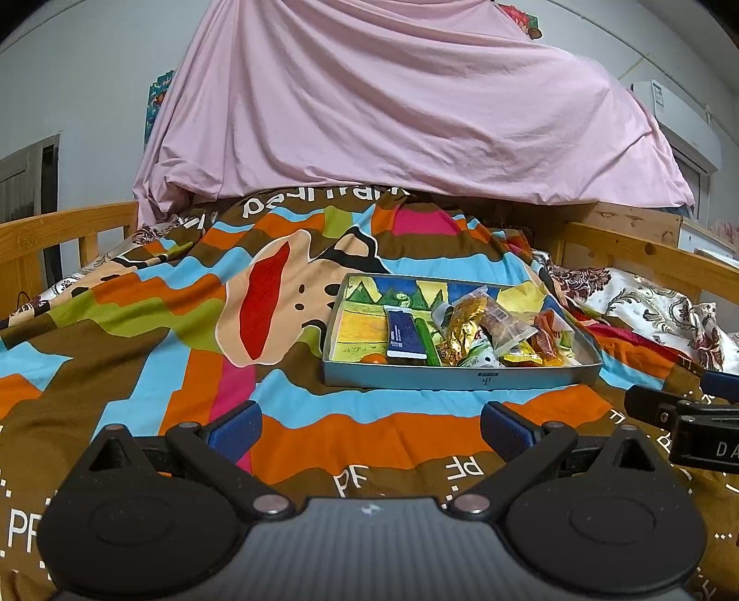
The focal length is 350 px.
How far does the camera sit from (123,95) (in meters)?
0.791

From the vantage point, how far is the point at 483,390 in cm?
37.1

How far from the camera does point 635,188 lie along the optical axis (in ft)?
2.087

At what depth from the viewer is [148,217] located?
693 millimetres

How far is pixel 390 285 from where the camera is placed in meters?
0.575

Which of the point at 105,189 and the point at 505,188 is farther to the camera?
the point at 105,189

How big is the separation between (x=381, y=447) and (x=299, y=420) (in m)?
0.079

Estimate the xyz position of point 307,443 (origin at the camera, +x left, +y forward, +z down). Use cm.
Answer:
(5.2, 26.4, 10.0)

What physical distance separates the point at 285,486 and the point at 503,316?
315 mm

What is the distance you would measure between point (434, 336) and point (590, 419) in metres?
0.244

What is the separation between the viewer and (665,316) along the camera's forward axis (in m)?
0.416

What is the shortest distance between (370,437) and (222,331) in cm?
22.6

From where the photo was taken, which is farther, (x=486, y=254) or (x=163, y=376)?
(x=486, y=254)

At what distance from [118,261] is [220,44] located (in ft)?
2.619

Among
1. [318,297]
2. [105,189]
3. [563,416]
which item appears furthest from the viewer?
[105,189]

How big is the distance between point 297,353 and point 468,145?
0.638m

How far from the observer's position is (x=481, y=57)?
650mm

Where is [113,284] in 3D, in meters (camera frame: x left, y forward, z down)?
(0.342, 0.357, -0.048)

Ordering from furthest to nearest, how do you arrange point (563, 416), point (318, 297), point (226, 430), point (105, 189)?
point (105, 189) > point (318, 297) > point (563, 416) > point (226, 430)

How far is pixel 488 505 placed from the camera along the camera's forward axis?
0.191 ft

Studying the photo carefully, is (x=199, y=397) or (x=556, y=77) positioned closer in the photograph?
(x=199, y=397)

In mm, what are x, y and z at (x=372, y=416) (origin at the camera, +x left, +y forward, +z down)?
(0, 323, 92)

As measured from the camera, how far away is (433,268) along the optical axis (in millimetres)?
623
